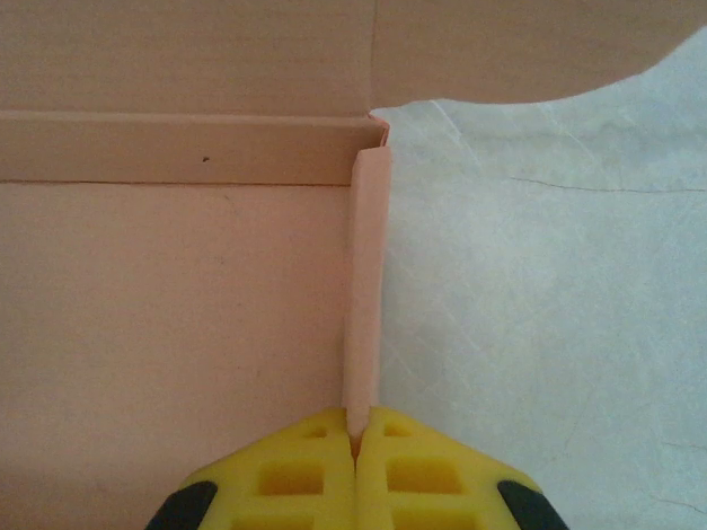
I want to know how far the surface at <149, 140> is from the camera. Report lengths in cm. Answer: 10.2
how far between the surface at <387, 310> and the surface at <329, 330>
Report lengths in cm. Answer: 1.7
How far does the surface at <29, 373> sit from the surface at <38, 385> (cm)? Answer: 0.4
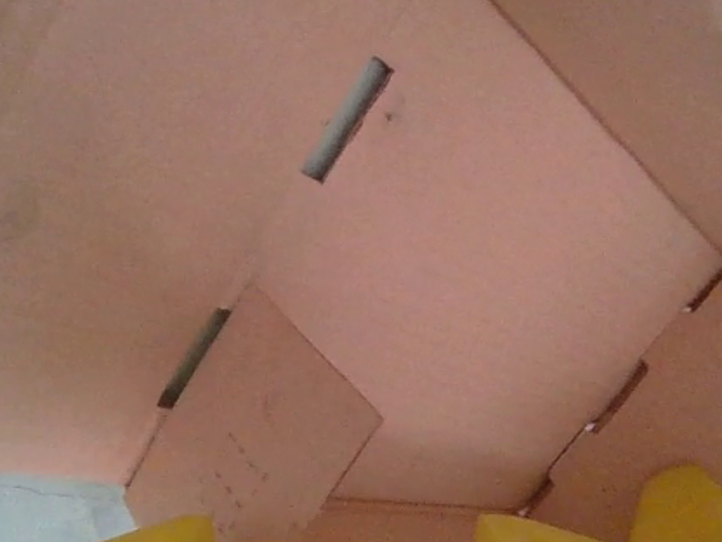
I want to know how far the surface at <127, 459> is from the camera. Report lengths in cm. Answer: 11.7
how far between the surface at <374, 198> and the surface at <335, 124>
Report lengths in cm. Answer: 1.7
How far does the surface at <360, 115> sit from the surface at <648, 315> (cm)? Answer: 12.8
